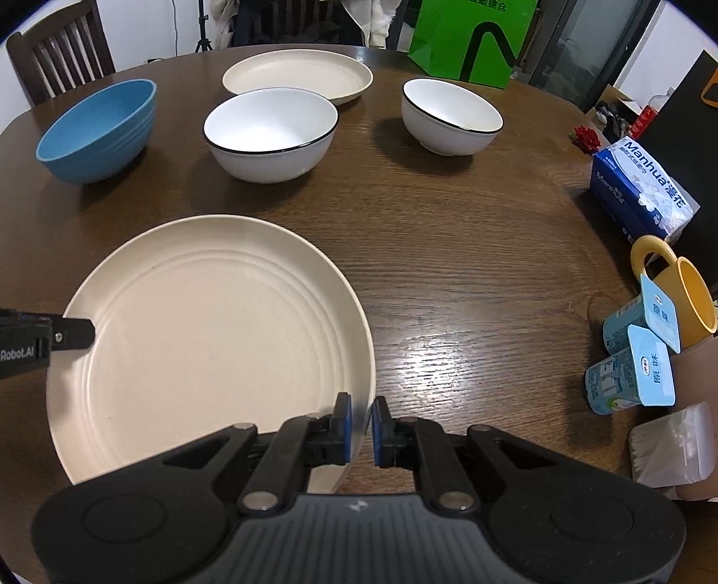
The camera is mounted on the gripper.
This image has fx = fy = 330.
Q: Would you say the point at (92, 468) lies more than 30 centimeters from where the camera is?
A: Nope.
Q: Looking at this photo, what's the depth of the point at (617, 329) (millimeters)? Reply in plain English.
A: Measured from the camera, the point at (617, 329) is 240 millimeters away.
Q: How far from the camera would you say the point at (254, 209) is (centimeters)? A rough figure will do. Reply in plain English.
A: Seen from the camera, the point at (254, 209) lies at a depth of 26 centimeters.
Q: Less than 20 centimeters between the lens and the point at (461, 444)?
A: Yep.
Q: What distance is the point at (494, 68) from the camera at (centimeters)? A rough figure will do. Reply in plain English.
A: Relative to the camera, the point at (494, 68) sits at a depth of 44 centimeters.
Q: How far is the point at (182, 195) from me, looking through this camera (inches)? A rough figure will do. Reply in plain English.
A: From the lens, the point at (182, 195) is about 10 inches away.
